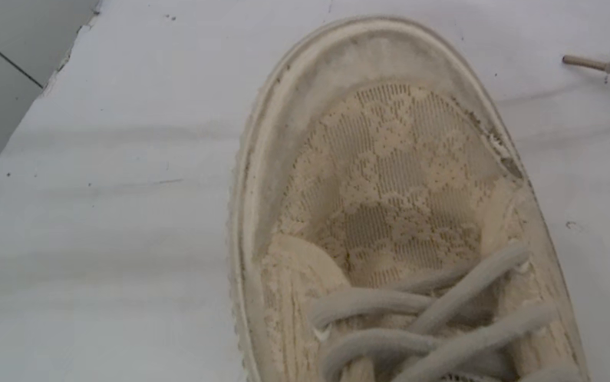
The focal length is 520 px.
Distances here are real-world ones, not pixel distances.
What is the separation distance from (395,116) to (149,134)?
0.463 ft

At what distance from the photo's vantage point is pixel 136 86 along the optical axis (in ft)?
0.847

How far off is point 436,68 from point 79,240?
16.9 centimetres

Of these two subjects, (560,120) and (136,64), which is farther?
(136,64)

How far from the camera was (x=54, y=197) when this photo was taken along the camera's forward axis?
9.73 inches

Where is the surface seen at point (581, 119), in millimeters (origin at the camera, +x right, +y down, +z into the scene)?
(111, -27, 197)

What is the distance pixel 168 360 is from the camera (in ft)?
0.679

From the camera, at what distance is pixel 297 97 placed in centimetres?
13.9

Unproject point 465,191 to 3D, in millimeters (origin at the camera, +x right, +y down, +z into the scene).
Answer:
(44, 0, 137)

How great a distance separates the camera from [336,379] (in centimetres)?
9.8

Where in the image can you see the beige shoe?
[398,236]

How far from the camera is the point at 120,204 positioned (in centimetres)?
23.7

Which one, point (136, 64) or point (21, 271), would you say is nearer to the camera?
point (21, 271)

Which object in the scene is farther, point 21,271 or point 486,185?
point 21,271

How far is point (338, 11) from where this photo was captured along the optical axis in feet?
0.802

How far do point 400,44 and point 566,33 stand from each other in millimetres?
106

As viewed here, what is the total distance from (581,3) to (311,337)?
0.627 ft

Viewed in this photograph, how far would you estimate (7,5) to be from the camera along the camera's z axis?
0.304 metres
